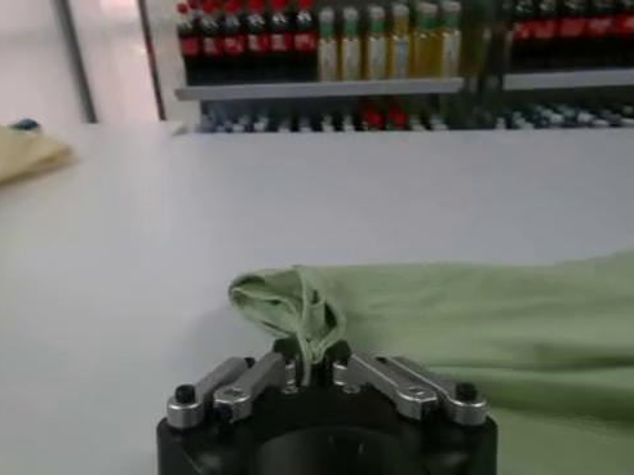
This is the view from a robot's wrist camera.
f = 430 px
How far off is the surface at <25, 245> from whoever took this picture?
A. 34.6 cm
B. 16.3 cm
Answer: A
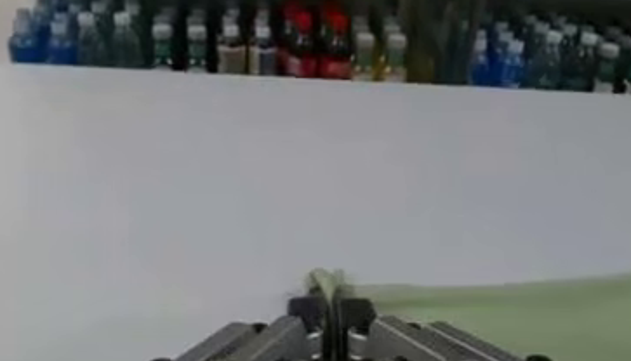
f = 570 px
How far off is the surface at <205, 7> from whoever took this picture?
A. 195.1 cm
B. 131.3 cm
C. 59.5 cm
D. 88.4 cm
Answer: B
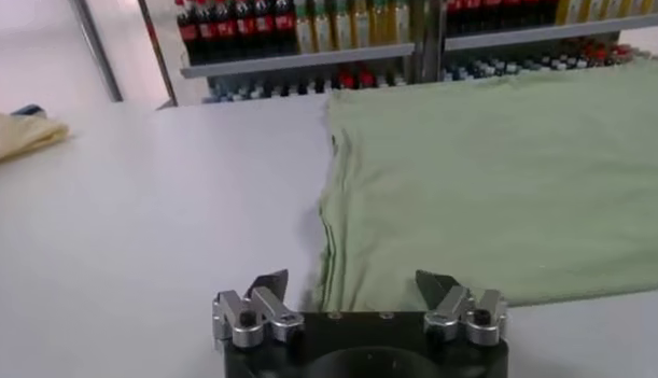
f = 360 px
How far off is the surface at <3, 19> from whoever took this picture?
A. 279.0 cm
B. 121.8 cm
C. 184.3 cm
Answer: C
